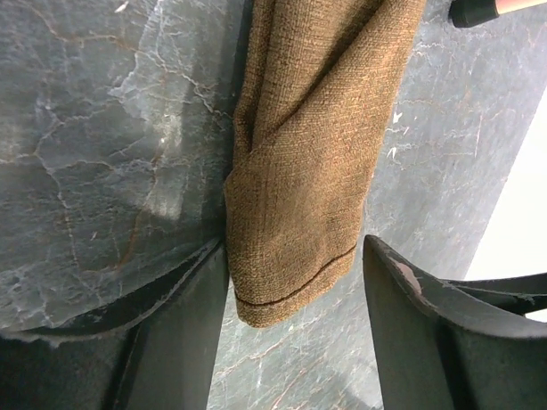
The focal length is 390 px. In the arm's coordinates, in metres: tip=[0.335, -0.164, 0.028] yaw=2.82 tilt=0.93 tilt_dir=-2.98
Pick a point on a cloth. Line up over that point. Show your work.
Cloth: pixel (332, 30)
Spot straight below the gripper: (293, 245)
Gap right in the picture ≈ 0.016 m
Gap up in the picture ≈ 0.076 m
Picture right, in the arm's axes = (cos(yaw), sin(yaw)) = (cos(2.82), sin(2.82)) = (-0.949, 0.316)
Picture up, in the arm's axes = (-sin(yaw), cos(yaw)) = (-0.316, -0.949)
Move = gap right × picture right + gap up × picture up = 0.016 × (-0.949, 0.316) + 0.076 × (-0.316, -0.949) = (-0.039, -0.067) m
Goal = tip + move = (0.335, -0.164) + (-0.039, -0.067) = (0.296, -0.231) m
Length of the move = √((-0.039)² + (-0.067)²) = 0.078 m
Lined up already (within 0.02 m)? 0.078 ≥ 0.02, so no
